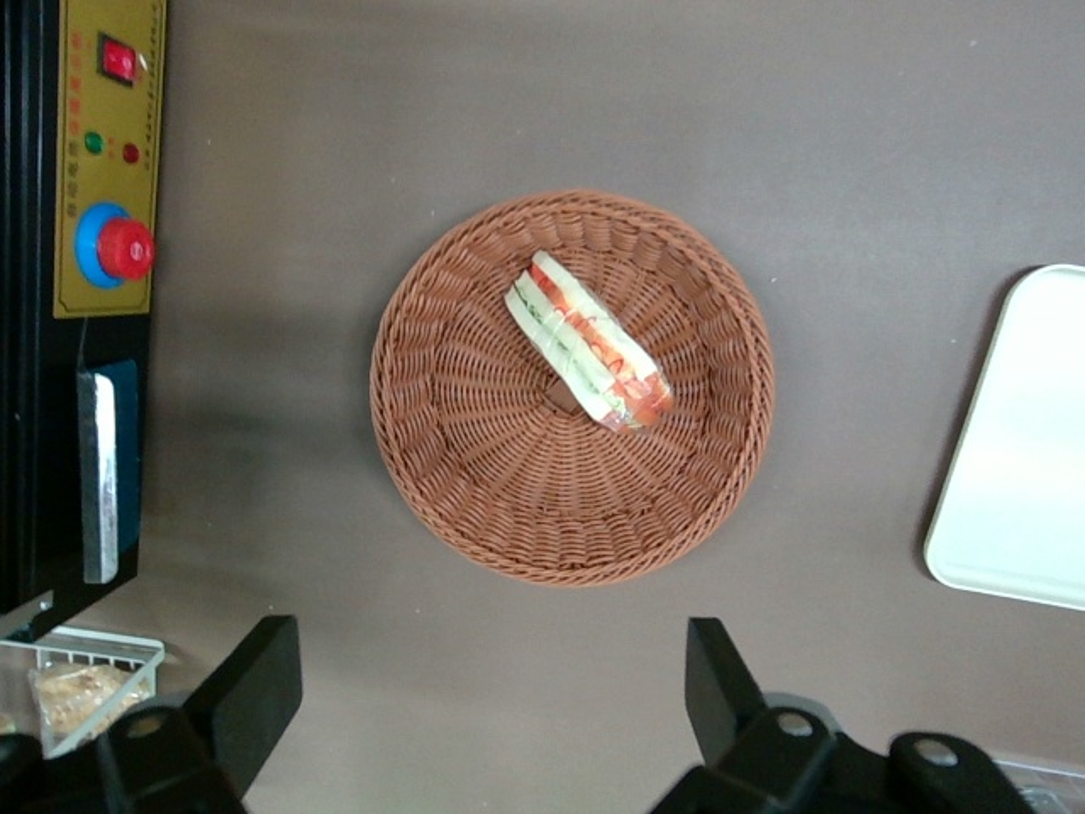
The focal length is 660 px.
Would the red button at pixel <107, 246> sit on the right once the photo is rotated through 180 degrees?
Yes.
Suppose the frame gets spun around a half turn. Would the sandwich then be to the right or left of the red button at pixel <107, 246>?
Left.
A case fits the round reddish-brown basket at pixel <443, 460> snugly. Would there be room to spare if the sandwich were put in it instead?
Yes.
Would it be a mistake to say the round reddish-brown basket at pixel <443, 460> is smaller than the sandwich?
Yes.
